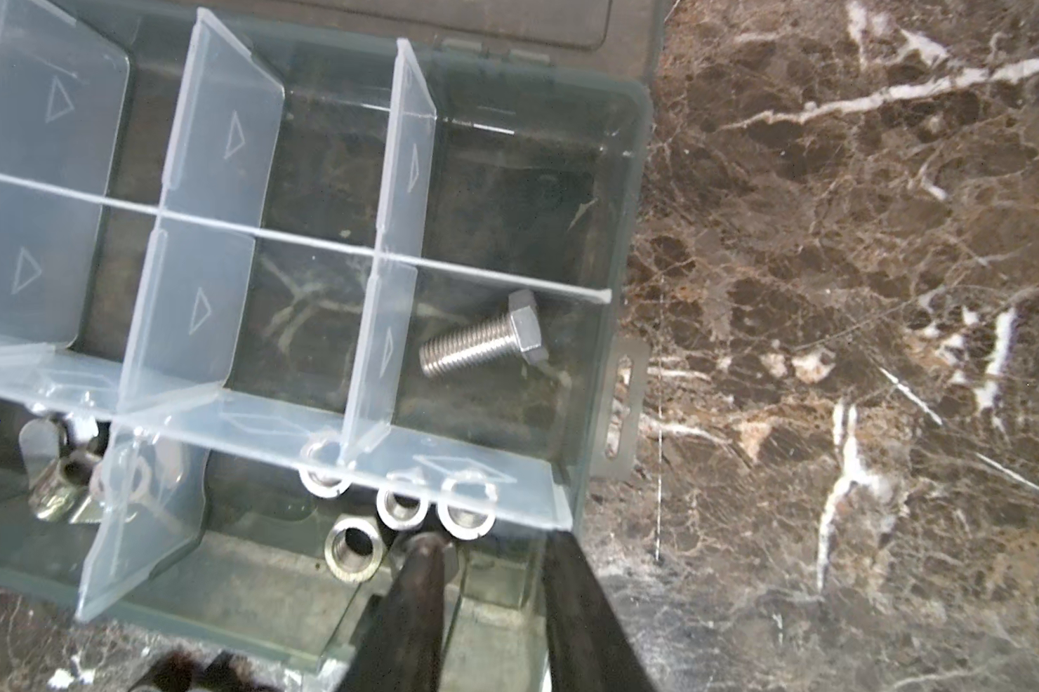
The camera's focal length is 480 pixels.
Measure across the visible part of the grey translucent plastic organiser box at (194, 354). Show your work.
Real span ≈ 19.0 cm
Edge pixels: (162, 563), (247, 20)
Span in the image = √((247 - 162)² + (563 - 20)²) = 550 px
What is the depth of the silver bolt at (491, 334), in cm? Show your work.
Real span ≈ 4.9 cm
Edge pixels: (419, 351), (538, 324)
Span in the image = √((538 - 419)² + (351 - 324)²) = 122 px
Depth = focal length · real span / span in the image = 480 · 4.9 / 122 = 19.3 cm
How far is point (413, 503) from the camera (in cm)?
19.6
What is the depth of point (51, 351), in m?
0.198
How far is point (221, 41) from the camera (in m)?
0.161
